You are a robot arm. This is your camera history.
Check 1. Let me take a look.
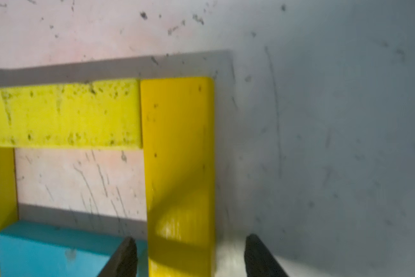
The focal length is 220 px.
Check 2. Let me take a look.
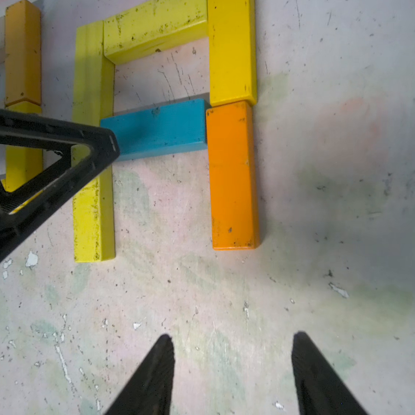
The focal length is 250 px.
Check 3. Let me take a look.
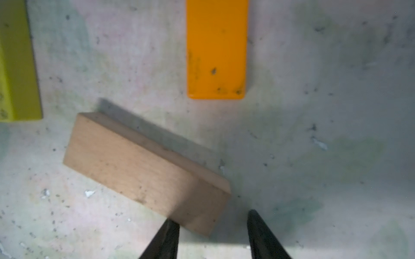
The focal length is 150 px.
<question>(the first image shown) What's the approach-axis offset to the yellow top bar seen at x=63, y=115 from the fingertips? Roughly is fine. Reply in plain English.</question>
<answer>The axial distance from the jaws to the yellow top bar seen at x=63, y=115 is 3 cm.</answer>
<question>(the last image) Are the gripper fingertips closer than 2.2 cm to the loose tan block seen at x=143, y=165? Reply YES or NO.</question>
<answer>NO.</answer>
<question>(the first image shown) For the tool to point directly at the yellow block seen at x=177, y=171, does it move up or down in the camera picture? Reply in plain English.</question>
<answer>For the jaws to point directly at the yellow block seen at x=177, y=171, the camera frame direction is up.</answer>
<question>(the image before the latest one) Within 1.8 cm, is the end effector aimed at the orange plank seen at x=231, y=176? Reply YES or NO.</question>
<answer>NO.</answer>
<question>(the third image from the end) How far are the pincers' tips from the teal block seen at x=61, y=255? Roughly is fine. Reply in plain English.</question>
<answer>Measured at the fingertips, my distance to the teal block seen at x=61, y=255 is 7 cm.</answer>
